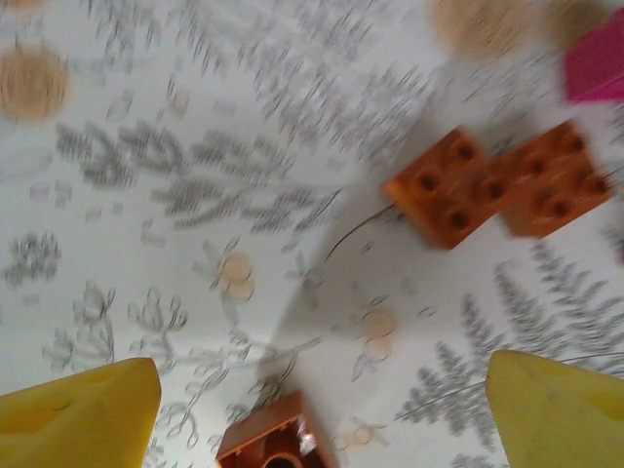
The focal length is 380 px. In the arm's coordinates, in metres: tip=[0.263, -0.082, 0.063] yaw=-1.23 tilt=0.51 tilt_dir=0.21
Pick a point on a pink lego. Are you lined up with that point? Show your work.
Pink lego: at (595, 63)
Going straight down, the gripper lands at: (311, 331)
Offset right in the image ≈ 0.101 m
Offset up in the image ≈ 0.097 m
Image right, in the arm's axes = (cos(yaw), sin(yaw)) = (cos(-1.23), sin(-1.23)) = (0.334, -0.942)
Image up, in the arm's axes = (-sin(yaw), cos(yaw)) = (0.942, 0.334)
Move = offset right × image right + offset up × image up = 0.101 × (0.334, -0.942) + 0.097 × (0.942, 0.334) = (0.125, -0.063) m
Goal = tip + move = (0.263, -0.082) + (0.125, -0.063) = (0.388, -0.145) m
Length of the move = √(0.125² + (-0.063)²) = 0.140 m
Lined up (within 0.02 m)? 0.140 ≥ 0.02, so no
